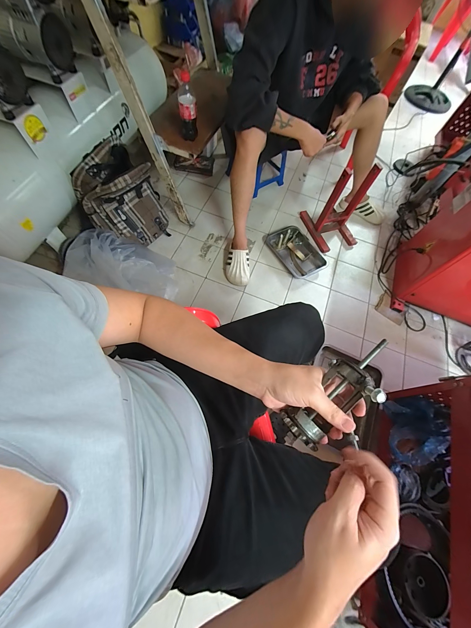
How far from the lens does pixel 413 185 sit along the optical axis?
1390 millimetres

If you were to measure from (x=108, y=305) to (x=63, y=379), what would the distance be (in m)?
0.122

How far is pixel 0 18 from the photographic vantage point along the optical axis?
2.001ft

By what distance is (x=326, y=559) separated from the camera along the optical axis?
20.3 centimetres

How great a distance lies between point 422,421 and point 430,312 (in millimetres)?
599

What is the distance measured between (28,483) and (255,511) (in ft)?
1.089

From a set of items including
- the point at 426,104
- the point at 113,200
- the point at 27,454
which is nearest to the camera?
the point at 27,454

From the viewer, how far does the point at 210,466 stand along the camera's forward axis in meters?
0.371

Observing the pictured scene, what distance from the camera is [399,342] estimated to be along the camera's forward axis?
1107mm

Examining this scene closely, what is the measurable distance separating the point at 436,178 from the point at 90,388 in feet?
5.880

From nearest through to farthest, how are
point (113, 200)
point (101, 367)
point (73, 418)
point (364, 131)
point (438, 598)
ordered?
1. point (73, 418)
2. point (101, 367)
3. point (438, 598)
4. point (113, 200)
5. point (364, 131)

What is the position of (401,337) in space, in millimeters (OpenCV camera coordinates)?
(764, 110, 1115)

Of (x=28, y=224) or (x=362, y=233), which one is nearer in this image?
(x=28, y=224)

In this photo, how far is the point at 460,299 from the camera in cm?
122.2

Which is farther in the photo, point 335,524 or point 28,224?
point 28,224

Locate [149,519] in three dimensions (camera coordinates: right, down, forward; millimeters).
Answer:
(-95, 228, 268)

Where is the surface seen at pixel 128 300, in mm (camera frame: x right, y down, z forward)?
(-155, -20, 350)

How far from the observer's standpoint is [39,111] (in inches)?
27.58

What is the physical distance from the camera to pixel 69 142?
0.848 m

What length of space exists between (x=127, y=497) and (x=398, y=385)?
1.116 m

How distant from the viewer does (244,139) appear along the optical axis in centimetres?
82.6

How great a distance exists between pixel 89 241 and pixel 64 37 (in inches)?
21.27

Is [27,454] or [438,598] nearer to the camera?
[27,454]
